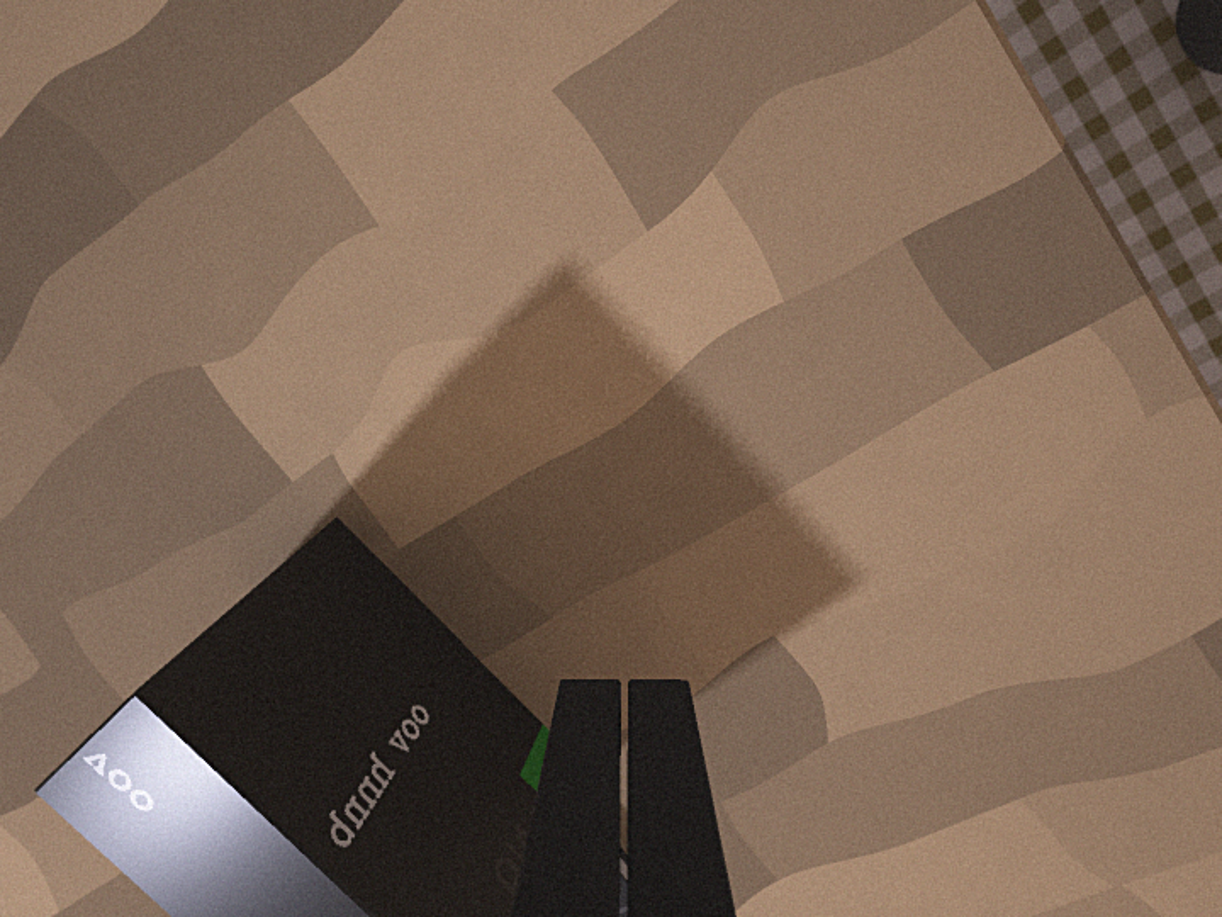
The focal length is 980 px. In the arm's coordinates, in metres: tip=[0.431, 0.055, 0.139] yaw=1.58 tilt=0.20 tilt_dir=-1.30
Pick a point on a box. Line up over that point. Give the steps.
Box: pixel (314, 758)
Where the gripper would land: (717, 448)
Offset right in the picture: about -0.087 m
Offset up in the picture: about -0.058 m
Picture right, in the arm's axes = (cos(yaw), sin(yaw)) = (cos(1.58), sin(1.58)) = (-0.009, 1.000)
Picture up, in the arm's axes = (-sin(yaw), cos(yaw)) = (-1.000, -0.009)
Move = offset right * picture right + offset up * picture up = -0.087 * (-0.009, 1.000) + (-0.058) * (-1.000, -0.009) = (0.059, -0.086) m
Goal = tip + move = (0.431, 0.055) + (0.059, -0.086) = (0.490, -0.031) m
Length of the move = sqrt(0.059^2 + (-0.086)^2) = 0.104 m
Already lined up (within 0.02 m)? 0.104 >= 0.02, so no
